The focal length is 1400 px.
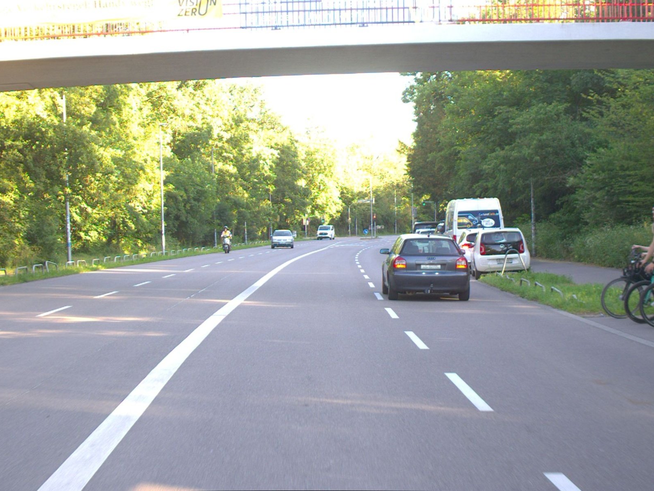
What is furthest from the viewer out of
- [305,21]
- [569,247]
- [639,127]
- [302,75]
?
[569,247]

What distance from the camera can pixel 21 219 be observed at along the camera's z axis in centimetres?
5409

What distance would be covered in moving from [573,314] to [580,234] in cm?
2823

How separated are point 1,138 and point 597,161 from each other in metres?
22.1

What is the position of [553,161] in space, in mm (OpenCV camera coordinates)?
(8517, -3140, 52793)

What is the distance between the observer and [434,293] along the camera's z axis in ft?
93.3

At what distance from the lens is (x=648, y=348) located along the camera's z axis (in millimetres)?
18008

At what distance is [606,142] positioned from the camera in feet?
170

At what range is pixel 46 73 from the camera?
106 feet

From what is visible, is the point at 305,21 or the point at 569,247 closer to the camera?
the point at 305,21

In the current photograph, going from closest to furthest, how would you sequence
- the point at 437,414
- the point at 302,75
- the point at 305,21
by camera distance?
the point at 437,414 < the point at 305,21 < the point at 302,75

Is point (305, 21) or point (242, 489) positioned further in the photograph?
point (305, 21)

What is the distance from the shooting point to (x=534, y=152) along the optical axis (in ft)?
170

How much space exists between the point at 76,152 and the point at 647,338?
37.7 m

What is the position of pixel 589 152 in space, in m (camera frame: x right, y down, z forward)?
(9.72, -3.44, 52.14)

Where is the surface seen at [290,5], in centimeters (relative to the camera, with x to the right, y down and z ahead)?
(-83, -538, 3163)

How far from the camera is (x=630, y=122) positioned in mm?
44072

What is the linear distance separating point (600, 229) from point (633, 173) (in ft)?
22.8

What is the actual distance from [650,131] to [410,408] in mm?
32257

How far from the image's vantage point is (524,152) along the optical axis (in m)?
52.1

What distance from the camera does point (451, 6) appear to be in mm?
31819

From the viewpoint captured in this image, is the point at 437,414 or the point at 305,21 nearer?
the point at 437,414

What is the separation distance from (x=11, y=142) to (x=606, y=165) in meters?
21.2
